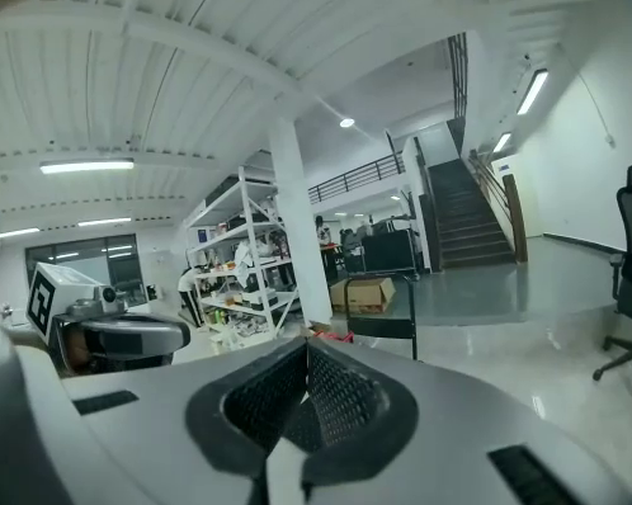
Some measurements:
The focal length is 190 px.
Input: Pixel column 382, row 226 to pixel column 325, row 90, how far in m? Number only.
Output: 2.54
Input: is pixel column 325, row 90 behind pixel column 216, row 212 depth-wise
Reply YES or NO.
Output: NO.
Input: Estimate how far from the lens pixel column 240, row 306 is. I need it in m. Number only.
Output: 2.05
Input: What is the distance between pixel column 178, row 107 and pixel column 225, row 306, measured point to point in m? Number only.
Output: 2.42
